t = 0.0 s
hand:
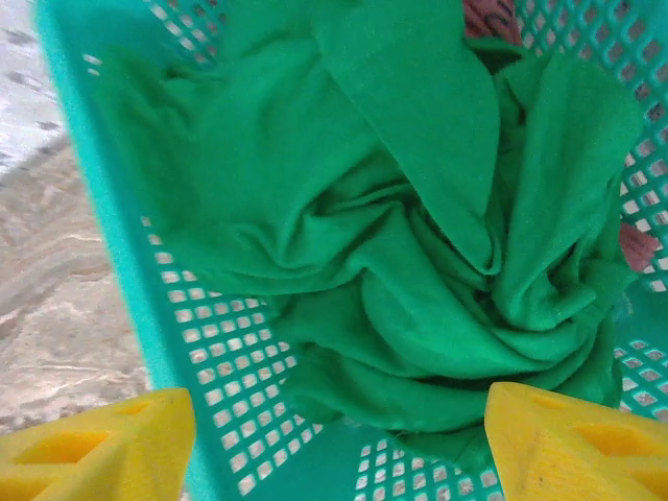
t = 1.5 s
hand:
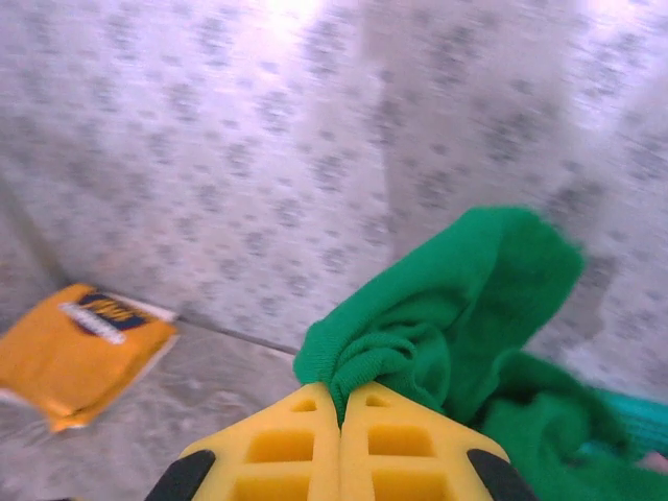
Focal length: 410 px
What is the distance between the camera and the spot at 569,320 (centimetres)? Approximately 46.4 cm.
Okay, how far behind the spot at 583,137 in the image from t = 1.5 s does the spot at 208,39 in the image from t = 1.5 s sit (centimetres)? Approximately 6.2 cm.
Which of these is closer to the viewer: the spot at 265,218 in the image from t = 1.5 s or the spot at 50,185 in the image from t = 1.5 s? The spot at 265,218 in the image from t = 1.5 s.
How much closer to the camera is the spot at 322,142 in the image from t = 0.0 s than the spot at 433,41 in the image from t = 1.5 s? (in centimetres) 16.1 cm.
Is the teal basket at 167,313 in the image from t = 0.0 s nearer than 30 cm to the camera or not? Yes.
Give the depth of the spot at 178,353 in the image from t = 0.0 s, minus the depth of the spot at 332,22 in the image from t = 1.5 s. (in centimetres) -16.2 cm.
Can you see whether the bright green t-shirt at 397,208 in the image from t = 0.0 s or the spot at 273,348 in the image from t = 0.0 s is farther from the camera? The spot at 273,348 in the image from t = 0.0 s.
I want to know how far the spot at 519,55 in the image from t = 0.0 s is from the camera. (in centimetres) Approximately 17.8 cm.
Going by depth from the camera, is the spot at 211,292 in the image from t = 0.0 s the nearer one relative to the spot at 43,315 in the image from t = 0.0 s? Yes.
